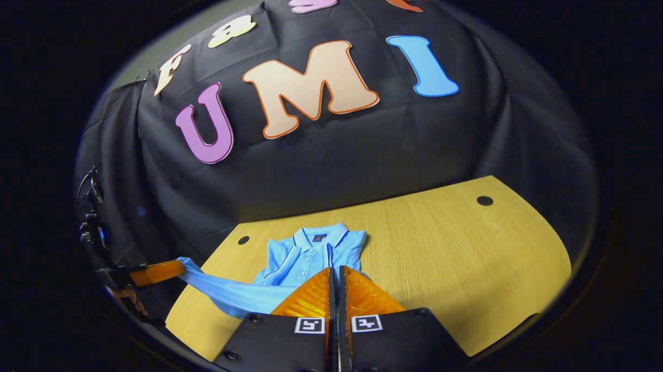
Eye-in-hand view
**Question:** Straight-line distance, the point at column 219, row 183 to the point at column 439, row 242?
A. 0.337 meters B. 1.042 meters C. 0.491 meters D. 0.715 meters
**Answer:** D.

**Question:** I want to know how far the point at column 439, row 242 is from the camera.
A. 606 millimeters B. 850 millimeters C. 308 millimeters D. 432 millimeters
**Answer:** C.

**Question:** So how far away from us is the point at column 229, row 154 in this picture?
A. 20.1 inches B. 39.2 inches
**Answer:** A.

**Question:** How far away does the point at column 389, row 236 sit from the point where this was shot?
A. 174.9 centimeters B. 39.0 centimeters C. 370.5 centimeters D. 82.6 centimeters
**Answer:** B.

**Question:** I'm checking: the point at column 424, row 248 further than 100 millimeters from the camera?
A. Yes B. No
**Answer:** A.

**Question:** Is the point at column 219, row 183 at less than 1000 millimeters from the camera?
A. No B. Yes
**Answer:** B.

